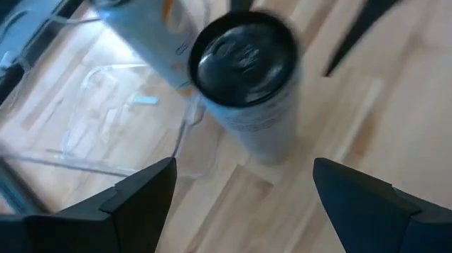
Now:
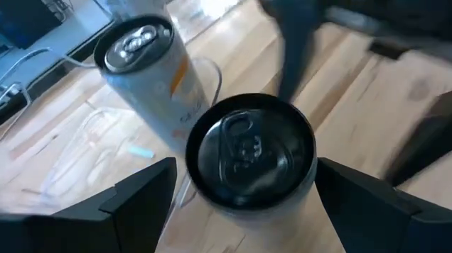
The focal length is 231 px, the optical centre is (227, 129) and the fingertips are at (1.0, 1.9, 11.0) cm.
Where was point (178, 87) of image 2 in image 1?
[169, 15]
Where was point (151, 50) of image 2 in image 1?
out of view
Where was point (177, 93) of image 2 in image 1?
[169, 22]
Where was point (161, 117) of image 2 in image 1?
[159, 51]
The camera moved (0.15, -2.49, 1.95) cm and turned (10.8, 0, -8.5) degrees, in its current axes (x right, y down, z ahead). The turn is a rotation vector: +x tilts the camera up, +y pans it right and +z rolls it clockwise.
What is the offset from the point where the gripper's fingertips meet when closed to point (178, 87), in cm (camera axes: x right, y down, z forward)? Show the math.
Same point in image 1: (169, 15)
Lens distortion: small
Corrected for the turn = (169, 15) rotated by (-10.8, 0, 8.5) degrees = (186, 58)
Parallax in y = 58 - 87 = -29 px
Pixels from centre = 58 - 129 = -71 px
Depth = (focal length * move down - pixels from centre * move ahead) / parallax = (231 * (-2.49) - (-71) * 1.95) / (-29) = (-575.19 - (-138.45)) / (-29) = -436.74 / (-29) = 15.1 cm
Right of the camera = (x - centre x) * depth / focal length = (178 - 227) * 15.1 / 231 = -3.2 cm
Down from the camera = (y - centre y) * depth / focal length = (87 - 129) * 15.1 / 231 = -2.7 cm
Offset = (right, down, depth) - fingertips = (-3.2, -2.7, 15.1) - (1.0, 1.9, 11.0) = (-4.2, -4.6, 4.1) cm
Between the fingers? no
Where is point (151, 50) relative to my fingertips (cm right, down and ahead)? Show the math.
Same point in image 1: out of view, so can't triangulate
Estimated depth: about 13.3 cm
Right of the camera = (x - centre x) * depth / focal length = (151 - 227) * 13.3 / 231 = -4.4 cm
Down from the camera = (y - centre y) * depth / focal length = (50 - 129) * 13.3 / 231 = -4.5 cm
Offset = (right, down, depth) - fingertips = (-4.4, -4.5, 13.3) - (1.0, 1.9, 11.0) = (-5.4, -6.4, 2.3) cm
Between the fingers? no
